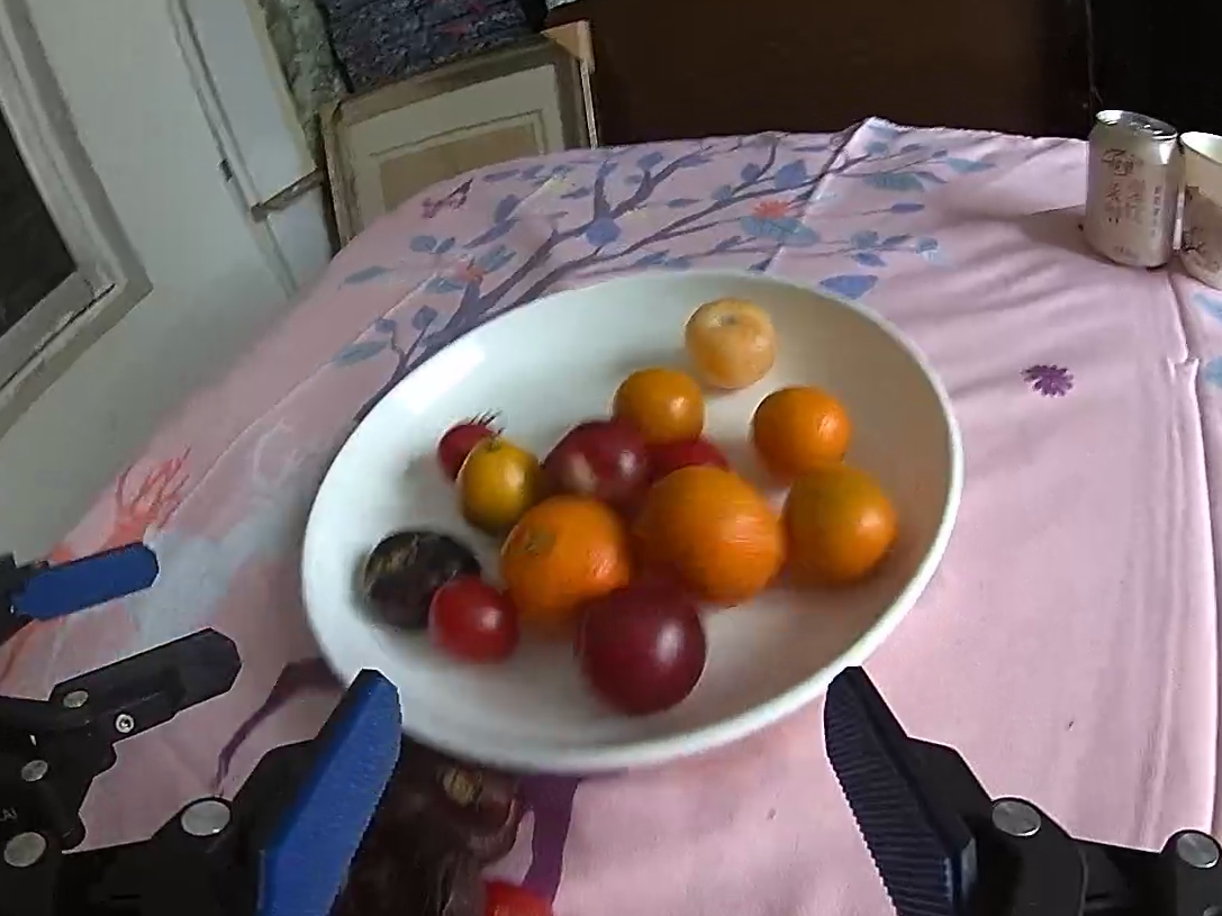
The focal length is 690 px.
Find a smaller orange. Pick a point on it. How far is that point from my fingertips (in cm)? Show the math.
Where the fingertips would meet: at (621, 690), depth ≈ 12.9 cm
Smaller orange: at (657, 399), depth ≈ 26.2 cm
Ahead = object depth - fingertip depth = 26.2 - 12.9 = 13.3 cm
Right of the fingertips ≈ 1.5 cm
Down from the fingertips ≈ -7.5 cm
Straight-line distance = sqrt(ahead^2 + right^2 + down^2) = sqrt(13.3^2 + 1.5^2 + (-7.5)^2) = 15.3 cm
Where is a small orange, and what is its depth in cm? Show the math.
Position in the image: (800, 429)
Edge pixels: (753, 443), (847, 415)
Size in pixels = sqrt((847 - 753)^2 + (443 - 415)^2) = 98 px
Real size ≈ 3.5 cm
Depth = focal length * real size / size in pixels = 690 * 3.5 / 98 = 24.6 cm
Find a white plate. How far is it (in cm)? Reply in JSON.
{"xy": [551, 363], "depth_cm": 34.2}
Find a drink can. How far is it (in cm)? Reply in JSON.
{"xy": [1131, 186], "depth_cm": 29.1}
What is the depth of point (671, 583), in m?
0.20
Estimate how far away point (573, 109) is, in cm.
109.3
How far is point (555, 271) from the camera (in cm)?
45.2
